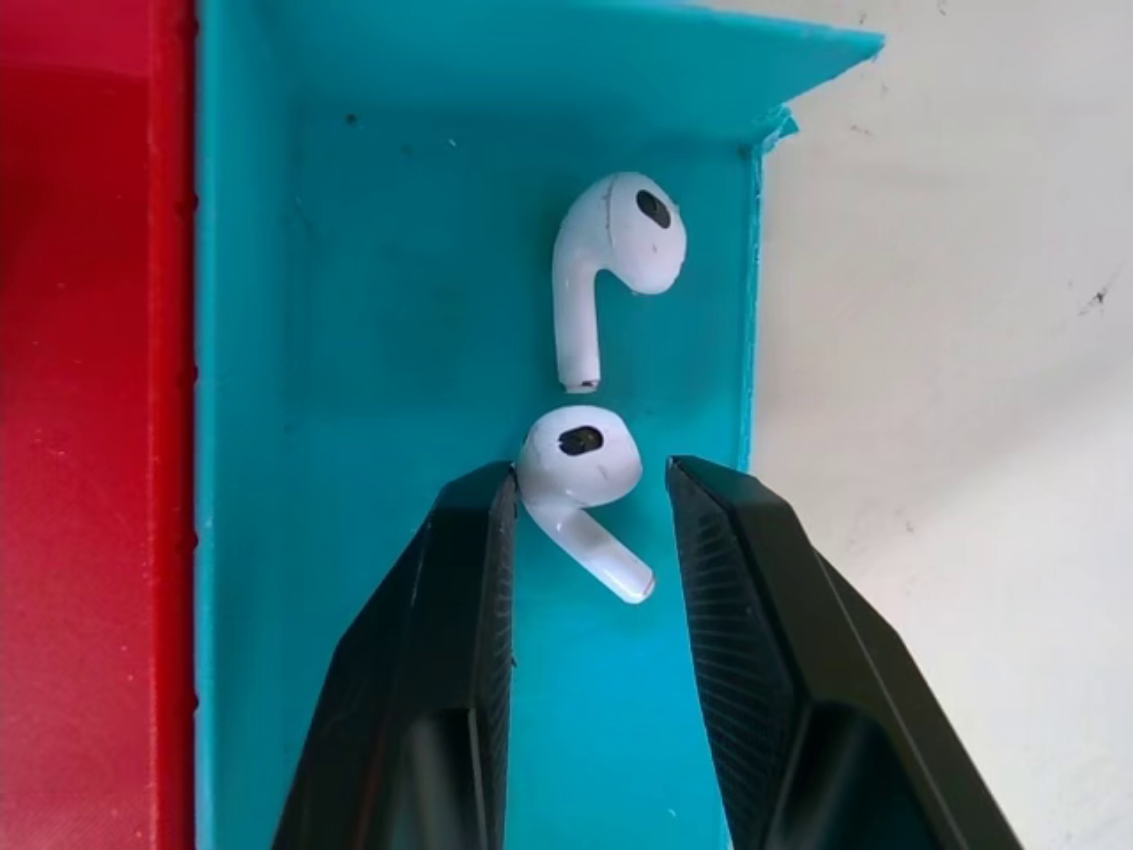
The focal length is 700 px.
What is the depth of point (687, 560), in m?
0.09
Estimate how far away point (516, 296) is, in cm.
11.8
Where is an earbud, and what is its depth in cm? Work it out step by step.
Position in the image: (579, 461)
Edges: (572, 406), (590, 571)
Span in the image = sqrt((590 - 572)**2 + (571 - 406)**2) = 166 px
Physical span ~ 2.6 cm
Depth = focal length * physical span / span in the image = 700 * 2.6 / 166 = 11.0 cm
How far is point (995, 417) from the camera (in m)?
0.15
